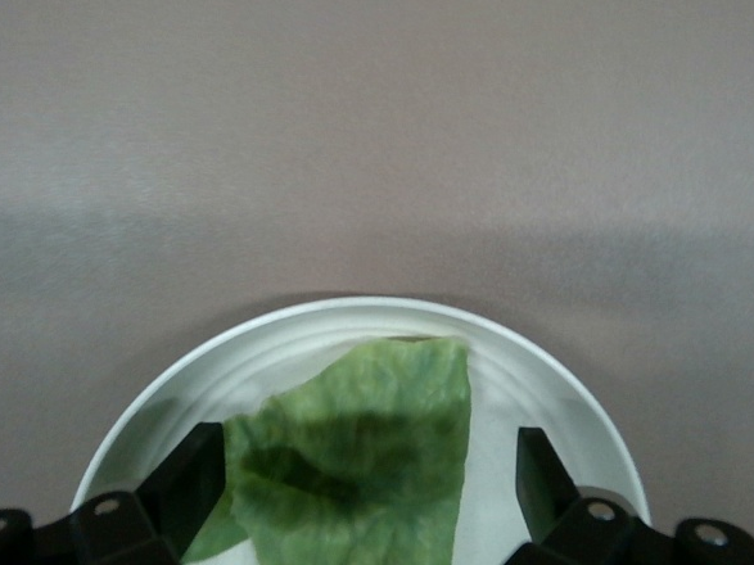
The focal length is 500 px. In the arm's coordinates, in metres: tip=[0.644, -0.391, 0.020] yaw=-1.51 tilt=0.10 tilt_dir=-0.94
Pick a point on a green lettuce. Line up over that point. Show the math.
Green lettuce: at (344, 469)
Where the gripper would land: (370, 446)
Offset right in the picture ≈ -0.009 m
Offset up in the picture ≈ -0.007 m
Picture right, in the arm's axes = (cos(yaw), sin(yaw)) = (cos(-1.51), sin(-1.51)) = (0.061, -0.998)
Picture up, in the arm's axes = (-sin(yaw), cos(yaw)) = (0.998, 0.061)
Move = offset right * picture right + offset up * picture up = -0.009 * (0.061, -0.998) + (-0.007) * (0.998, 0.061) = (-0.008, 0.009) m
Target = tip + move = (0.644, -0.391) + (-0.008, 0.009) = (0.636, -0.382) m
Distance to move = sqrt((-0.008)^2 + 0.009^2) = 0.012 m
Lined up before the move (within 0.02 m)? 0.012 < 0.02, so yes
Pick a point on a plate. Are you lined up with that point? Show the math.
Plate: at (279, 349)
Where the gripper would land: (370, 446)
Offset right in the picture ≈ -0.030 m
Offset up in the picture ≈ 0.033 m
Picture right, in the arm's axes = (cos(yaw), sin(yaw)) = (cos(-1.51), sin(-1.51)) = (0.061, -0.998)
Picture up, in the arm's axes = (-sin(yaw), cos(yaw)) = (0.998, 0.061)
Move = offset right * picture right + offset up * picture up = -0.030 * (0.061, -0.998) + 0.033 * (0.998, 0.061) = (0.031, 0.032) m
Target = tip + move = (0.644, -0.391) + (0.031, 0.032) = (0.675, -0.359) m
Distance to move = sqrt(0.031^2 + 0.032^2) = 0.045 m
Lined up (within 0.02 m)? 0.045 >= 0.02, so no
